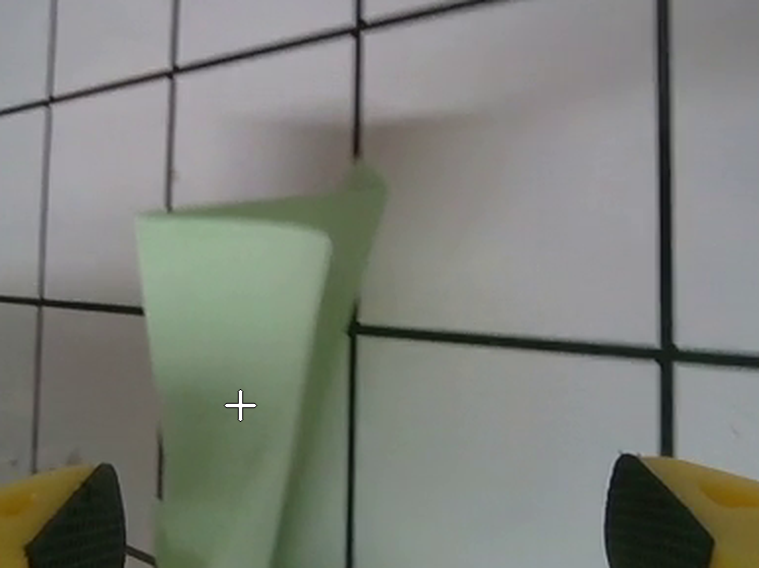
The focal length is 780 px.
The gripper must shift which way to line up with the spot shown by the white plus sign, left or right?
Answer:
left
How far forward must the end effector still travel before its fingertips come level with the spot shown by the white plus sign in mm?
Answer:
120
